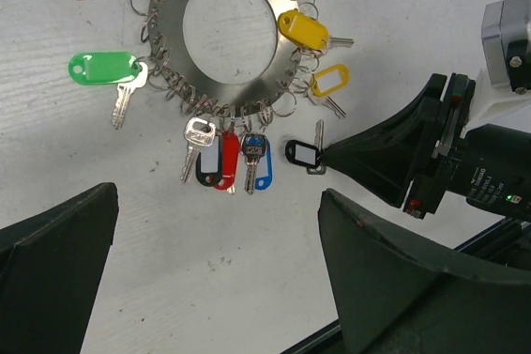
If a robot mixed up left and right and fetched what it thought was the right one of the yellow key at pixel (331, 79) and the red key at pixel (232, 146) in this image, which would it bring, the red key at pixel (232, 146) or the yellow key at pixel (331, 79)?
The red key

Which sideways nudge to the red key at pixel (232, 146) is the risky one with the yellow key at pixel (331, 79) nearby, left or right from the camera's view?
Right

